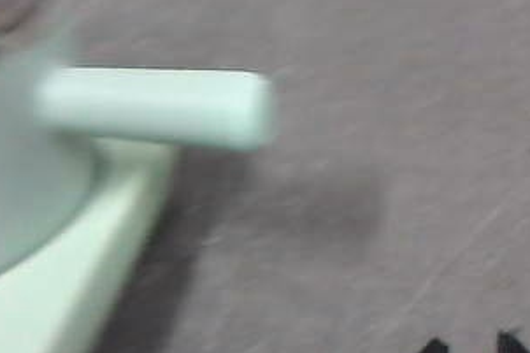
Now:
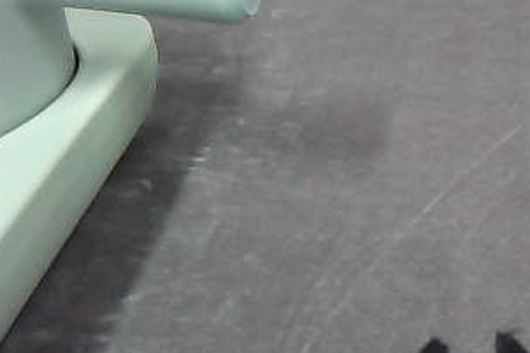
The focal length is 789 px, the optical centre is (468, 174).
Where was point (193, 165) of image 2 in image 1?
[204, 249]
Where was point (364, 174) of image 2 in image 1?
[361, 256]
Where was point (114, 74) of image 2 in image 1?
[134, 180]
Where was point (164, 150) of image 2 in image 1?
[176, 232]
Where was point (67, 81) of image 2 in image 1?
[90, 188]
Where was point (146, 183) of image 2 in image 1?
[161, 269]
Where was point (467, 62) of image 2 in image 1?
[458, 130]
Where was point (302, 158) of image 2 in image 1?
[305, 239]
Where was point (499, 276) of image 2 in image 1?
out of view
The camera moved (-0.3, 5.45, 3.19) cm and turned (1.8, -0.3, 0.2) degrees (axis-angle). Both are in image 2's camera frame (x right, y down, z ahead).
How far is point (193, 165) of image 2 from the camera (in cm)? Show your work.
Match in image 1: (204, 249)
Lens distortion: small
Corrected for the turn = (204, 249) rotated by (-1.8, 0.3, -0.2) degrees = (208, 275)
Shift in y = 275 - 165 = 110 px
Pixels from centre = 275 - 174 = 101 px
Depth = (focal length × move down - pixels from centre × move ahead) / shift = (789 × 5.45 - 101 × 3.19) / 110 = (4300.05 - 322.19) / 110 = 3977.86 / 110 = 36.2 cm
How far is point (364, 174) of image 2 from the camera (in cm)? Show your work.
Match in image 1: (361, 256)
Lens distortion: small
Corrected for the turn = (361, 256) rotated by (-1.8, 0.3, -0.2) degrees = (365, 281)
Shift in y = 281 - 174 = 107 px
Pixels from centre = 281 - 174 = 107 px
Depth = (focal length × move down - pixels from centre × move ahead) / shift = (789 × 5.45 - 107 × 3.19) / 107 = (4300.05 - 341.33) / 107 = 3958.72 / 107 = 37.0 cm
